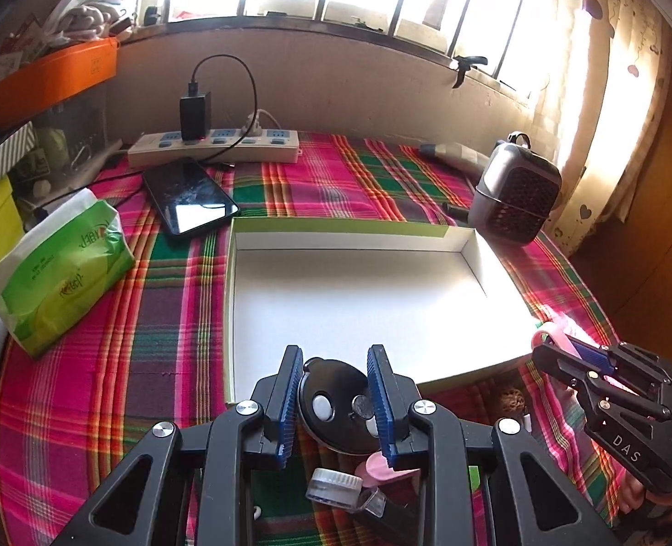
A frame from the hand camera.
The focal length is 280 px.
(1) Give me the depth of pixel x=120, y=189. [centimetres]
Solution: 27.3
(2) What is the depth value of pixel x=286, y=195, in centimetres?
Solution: 30.9
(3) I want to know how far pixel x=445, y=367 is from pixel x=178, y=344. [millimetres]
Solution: 197
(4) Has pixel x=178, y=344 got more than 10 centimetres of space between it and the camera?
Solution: Yep.
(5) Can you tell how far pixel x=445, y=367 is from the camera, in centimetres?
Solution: 19.7
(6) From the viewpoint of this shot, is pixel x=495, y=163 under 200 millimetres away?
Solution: Nope.
